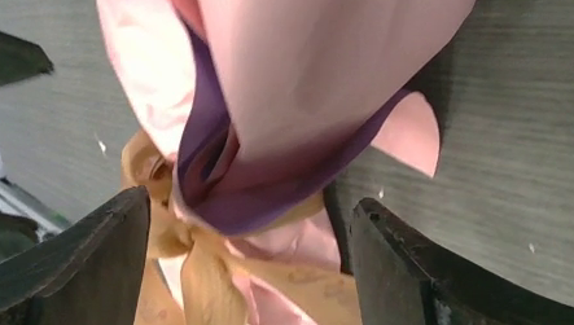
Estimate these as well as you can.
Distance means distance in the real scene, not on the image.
- the point at (x=223, y=262)–the point at (x=307, y=104) distance: 0.093 m
- the point at (x=132, y=231)–the point at (x=58, y=156) distance: 0.428 m
- the point at (x=154, y=238)–the point at (x=34, y=257) distance: 0.102 m
- excess range of the point at (x=132, y=231) relative to the point at (x=34, y=257): 0.027 m
- the point at (x=58, y=156) depth value: 0.513 m
- greater camera distance (the point at (x=432, y=80), the point at (x=307, y=104)): The point at (x=432, y=80)
- camera range to the point at (x=154, y=238): 0.199 m
- sensor-to-point at (x=223, y=262) distance: 0.205 m
